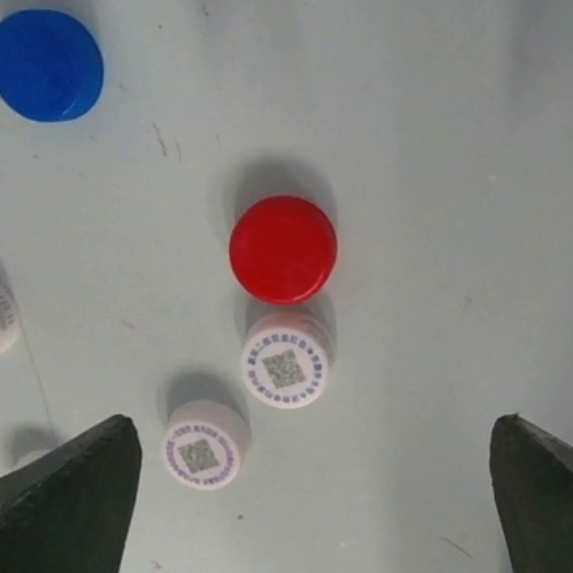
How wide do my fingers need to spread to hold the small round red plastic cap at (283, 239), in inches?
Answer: 1.2 in
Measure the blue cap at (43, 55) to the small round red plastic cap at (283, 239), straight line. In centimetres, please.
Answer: 8.4 cm
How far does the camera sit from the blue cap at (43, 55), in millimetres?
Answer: 187 mm
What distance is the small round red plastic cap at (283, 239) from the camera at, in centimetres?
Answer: 19.9 cm
